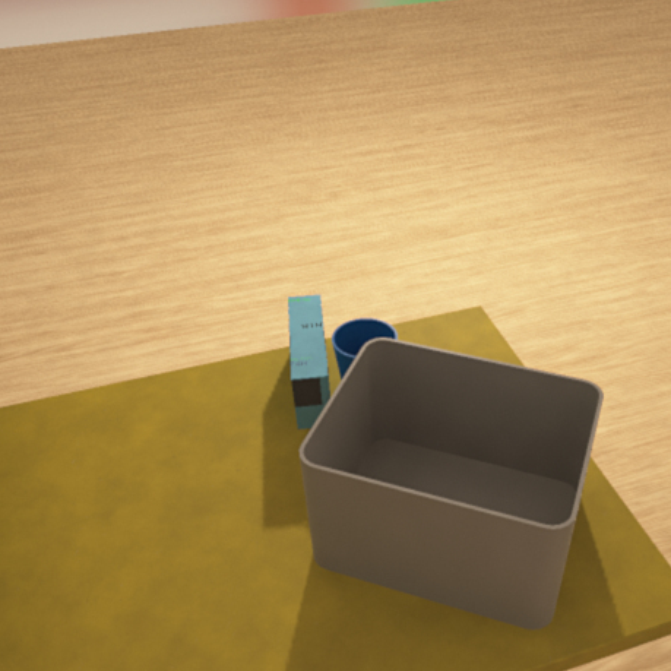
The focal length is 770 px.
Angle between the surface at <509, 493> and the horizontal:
0°
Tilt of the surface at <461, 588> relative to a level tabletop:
90°
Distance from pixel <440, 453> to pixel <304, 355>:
21.9cm
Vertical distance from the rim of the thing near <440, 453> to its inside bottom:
16.4cm
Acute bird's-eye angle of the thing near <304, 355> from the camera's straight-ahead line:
1°
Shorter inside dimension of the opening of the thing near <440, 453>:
21.0cm
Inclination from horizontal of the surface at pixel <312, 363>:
0°
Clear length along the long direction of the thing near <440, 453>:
26.9cm
